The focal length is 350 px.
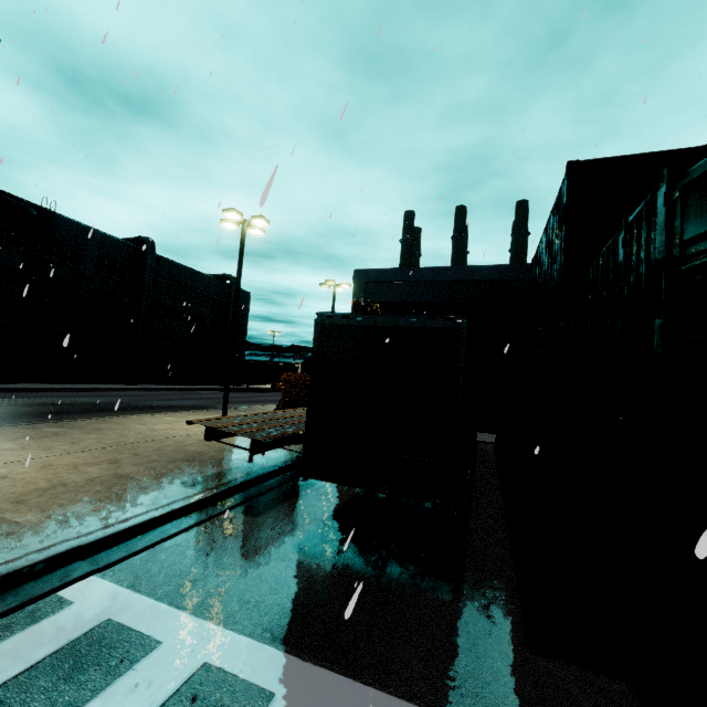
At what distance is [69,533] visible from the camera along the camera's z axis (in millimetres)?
5426

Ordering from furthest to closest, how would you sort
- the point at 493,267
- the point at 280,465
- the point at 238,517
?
the point at 493,267 → the point at 280,465 → the point at 238,517

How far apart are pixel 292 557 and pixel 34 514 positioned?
4.42m

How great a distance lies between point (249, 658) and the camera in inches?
144

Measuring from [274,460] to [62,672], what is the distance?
299 inches

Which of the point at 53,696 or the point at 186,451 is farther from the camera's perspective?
the point at 186,451

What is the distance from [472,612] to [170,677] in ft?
11.9

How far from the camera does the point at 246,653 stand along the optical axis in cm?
372

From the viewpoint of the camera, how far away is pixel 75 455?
31.5 ft

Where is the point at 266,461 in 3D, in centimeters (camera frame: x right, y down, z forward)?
(-262, 326, 1069)

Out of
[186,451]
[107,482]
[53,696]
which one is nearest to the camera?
[53,696]

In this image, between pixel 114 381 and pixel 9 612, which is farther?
pixel 114 381

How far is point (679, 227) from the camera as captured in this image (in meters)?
3.56

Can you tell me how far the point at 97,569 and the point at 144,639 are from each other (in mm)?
1686

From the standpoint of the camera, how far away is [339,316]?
242 inches

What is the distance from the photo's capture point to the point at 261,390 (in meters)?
51.7

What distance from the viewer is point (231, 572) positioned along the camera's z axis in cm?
519

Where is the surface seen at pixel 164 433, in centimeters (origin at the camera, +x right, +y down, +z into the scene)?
(-722, 305, 1347)

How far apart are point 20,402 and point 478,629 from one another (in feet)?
85.1

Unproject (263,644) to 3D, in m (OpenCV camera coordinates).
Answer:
(-0.98, 3.18, 3.86)

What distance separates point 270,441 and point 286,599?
3291 mm

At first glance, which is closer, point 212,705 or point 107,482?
point 212,705

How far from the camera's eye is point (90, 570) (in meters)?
4.81
